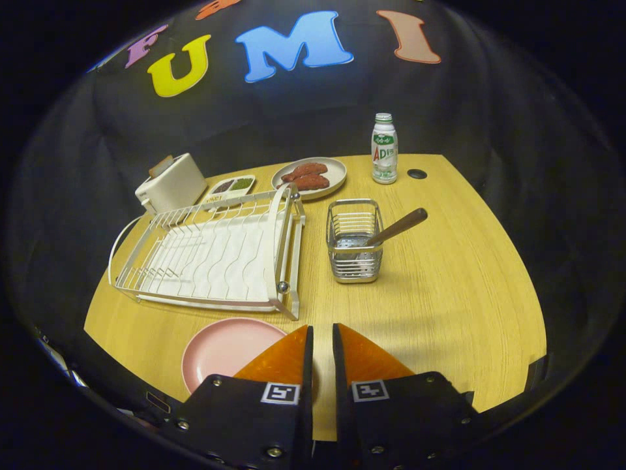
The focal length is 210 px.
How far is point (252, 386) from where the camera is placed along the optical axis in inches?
2.41

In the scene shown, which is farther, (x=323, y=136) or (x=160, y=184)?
(x=323, y=136)

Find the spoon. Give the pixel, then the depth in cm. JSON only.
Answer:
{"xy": [396, 228], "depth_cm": 20.4}

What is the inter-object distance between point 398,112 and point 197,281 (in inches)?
28.81

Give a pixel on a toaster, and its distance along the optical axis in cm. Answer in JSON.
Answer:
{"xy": [172, 183], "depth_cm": 49.8}

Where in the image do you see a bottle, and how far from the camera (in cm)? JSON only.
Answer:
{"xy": [385, 149], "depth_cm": 41.5}

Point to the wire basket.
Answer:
(354, 249)

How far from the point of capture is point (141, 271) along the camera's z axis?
40.7 cm

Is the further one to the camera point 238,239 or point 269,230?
point 238,239

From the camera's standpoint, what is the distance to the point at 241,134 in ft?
2.050

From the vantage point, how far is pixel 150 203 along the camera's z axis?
460 mm

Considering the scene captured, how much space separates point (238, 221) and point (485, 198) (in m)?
0.892

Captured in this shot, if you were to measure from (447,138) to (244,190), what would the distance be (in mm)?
690

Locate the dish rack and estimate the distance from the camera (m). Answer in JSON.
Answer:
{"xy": [211, 254], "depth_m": 0.410}

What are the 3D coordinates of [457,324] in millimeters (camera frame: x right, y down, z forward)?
(185, 130, 205)

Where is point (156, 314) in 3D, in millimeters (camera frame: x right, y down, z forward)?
(-316, 176, 313)

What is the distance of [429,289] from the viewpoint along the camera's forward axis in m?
0.260

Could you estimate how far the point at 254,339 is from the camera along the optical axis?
244mm

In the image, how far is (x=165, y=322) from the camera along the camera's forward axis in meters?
0.296

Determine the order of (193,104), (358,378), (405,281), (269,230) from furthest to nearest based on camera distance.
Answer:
(193,104) → (405,281) → (269,230) → (358,378)

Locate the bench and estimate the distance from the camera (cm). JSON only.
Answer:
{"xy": [460, 274], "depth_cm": 26.4}

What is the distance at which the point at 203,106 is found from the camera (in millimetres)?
532

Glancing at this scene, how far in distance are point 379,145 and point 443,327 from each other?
0.414 meters
